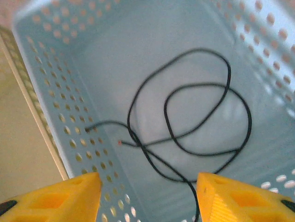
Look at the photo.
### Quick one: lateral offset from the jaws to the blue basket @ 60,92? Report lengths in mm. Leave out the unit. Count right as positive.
-97

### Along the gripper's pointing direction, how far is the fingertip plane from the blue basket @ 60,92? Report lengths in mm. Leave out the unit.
121

